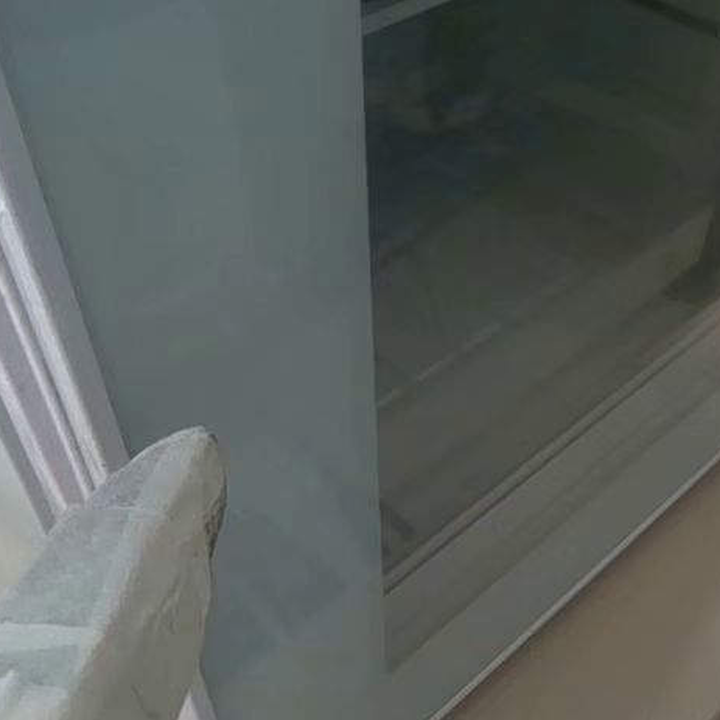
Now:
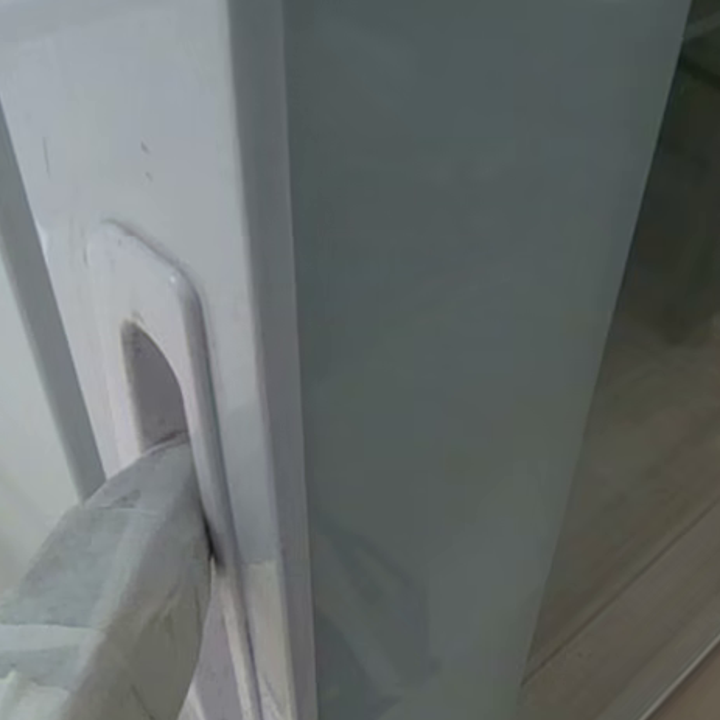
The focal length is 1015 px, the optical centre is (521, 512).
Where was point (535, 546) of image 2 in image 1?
[357, 350]
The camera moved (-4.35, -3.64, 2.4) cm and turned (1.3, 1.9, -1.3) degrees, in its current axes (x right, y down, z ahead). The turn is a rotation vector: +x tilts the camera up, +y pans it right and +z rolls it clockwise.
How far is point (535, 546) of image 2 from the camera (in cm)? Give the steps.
In image 1: (357, 350)
Lens distortion: small
Corrected for the turn = (357, 350) rotated by (-1.3, -1.9, 1.3) degrees = (326, 369)
Disparity in x = 326 - 535 = -209 px
Pixels from centre = 326 - 521 = -195 px
Depth = (focal length * move right - pixels from centre * move ahead) / disparity = (1015 * (-4.35) - (-195) * 2.4) / (-209) = (-4415.25 - (-468)) / (-209) = -3947.25 / (-209) = 18.9 cm
